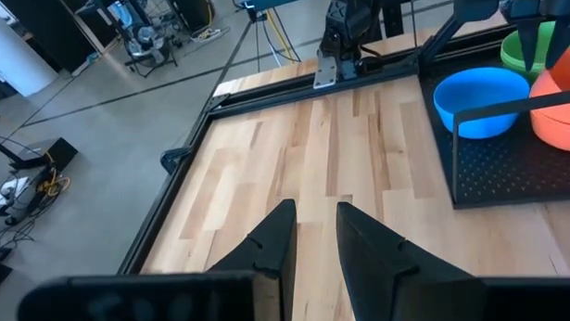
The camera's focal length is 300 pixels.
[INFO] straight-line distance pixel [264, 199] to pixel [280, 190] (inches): 1.2
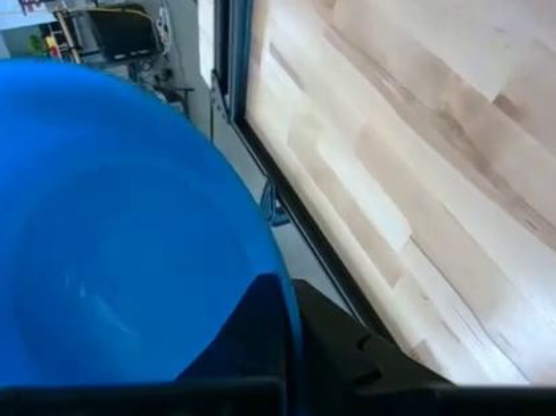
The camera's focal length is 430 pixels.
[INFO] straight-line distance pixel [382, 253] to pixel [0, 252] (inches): 14.3
